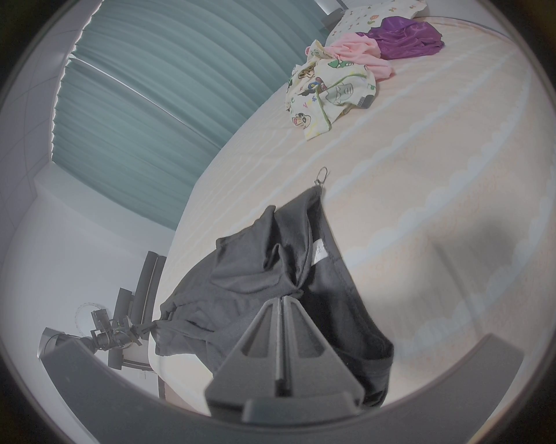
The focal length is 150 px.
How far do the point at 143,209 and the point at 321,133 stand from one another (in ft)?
8.434

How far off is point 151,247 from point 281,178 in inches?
97.46

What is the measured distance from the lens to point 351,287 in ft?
0.336

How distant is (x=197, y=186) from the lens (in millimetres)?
1079

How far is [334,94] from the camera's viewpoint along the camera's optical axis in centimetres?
19.4

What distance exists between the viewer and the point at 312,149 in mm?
225

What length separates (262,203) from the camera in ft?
0.827

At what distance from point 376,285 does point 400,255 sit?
0.028 m

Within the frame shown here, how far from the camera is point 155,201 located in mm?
1734

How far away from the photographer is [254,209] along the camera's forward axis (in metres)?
0.263

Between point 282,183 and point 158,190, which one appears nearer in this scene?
point 282,183

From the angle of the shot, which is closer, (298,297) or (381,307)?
(381,307)

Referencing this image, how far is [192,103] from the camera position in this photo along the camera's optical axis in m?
1.062

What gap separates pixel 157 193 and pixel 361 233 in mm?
2312

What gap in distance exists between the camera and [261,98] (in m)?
1.163

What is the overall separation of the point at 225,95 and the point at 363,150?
5.051ft

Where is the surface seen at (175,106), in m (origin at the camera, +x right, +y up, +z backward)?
(-0.969, 1.093, -1.026)

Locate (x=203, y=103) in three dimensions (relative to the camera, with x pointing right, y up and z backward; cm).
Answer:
(-70.3, 111.0, -108.7)

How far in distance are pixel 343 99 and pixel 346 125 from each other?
4.9cm

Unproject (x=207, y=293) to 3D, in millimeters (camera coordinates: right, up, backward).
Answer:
(-117, -118, -221)

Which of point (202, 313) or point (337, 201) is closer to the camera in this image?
point (337, 201)

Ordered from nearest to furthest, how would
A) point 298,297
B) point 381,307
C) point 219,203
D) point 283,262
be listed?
point 381,307 → point 298,297 → point 283,262 → point 219,203

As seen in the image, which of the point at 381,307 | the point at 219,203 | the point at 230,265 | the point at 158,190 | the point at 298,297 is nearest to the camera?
the point at 381,307
